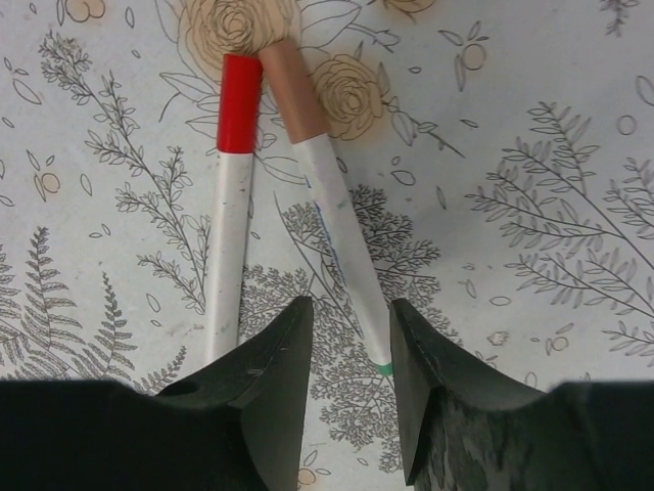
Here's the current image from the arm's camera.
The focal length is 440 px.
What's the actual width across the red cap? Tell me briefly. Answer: The true width of the red cap is 1.2 centimetres.
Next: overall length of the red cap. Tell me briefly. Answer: The real-world length of the red cap comes to approximately 3.0 centimetres.
